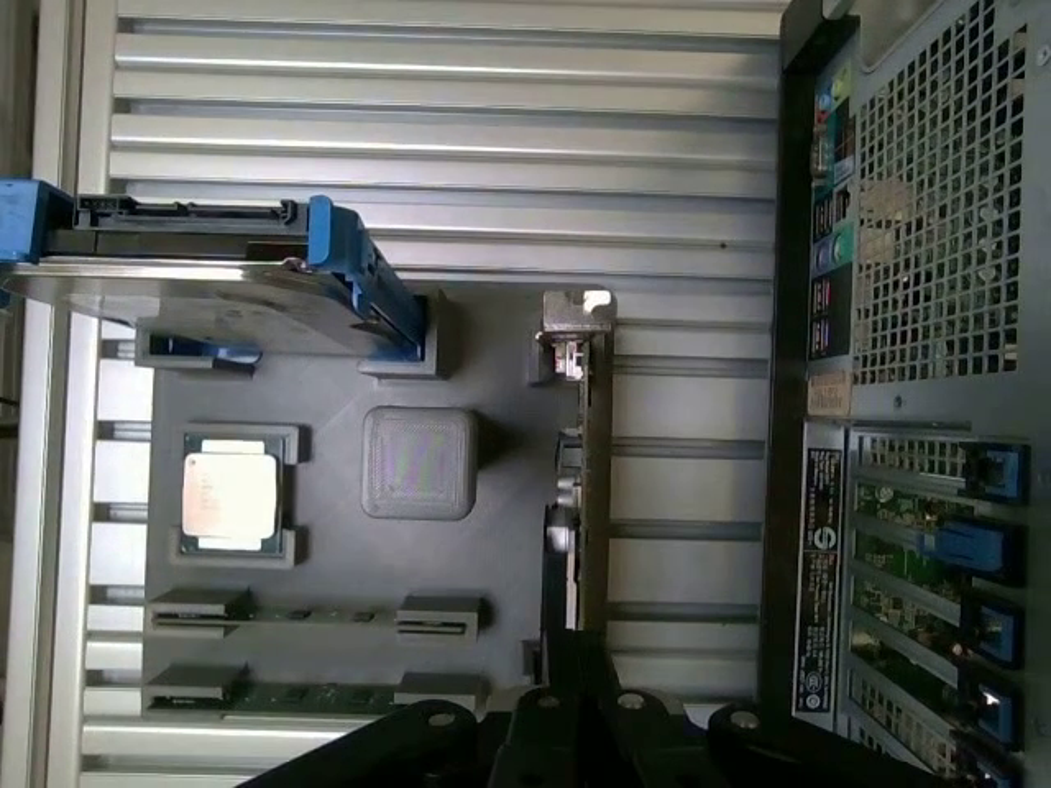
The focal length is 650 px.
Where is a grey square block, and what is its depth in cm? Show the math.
Position in the image: (421, 462)
Endpoints: (361, 461), (476, 465)
Apparent span = √((476 - 361)² + (465 - 461)²) = 115 px
Real span ≈ 2.9 cm
Distance from the camera = focal length · real span / apparent span = 650 · 2.9 / 115 = 16.4 cm
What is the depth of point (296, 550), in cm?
29.4
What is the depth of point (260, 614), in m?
0.29
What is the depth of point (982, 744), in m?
0.17
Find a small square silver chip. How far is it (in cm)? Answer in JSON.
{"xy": [229, 498], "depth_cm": 28.9}
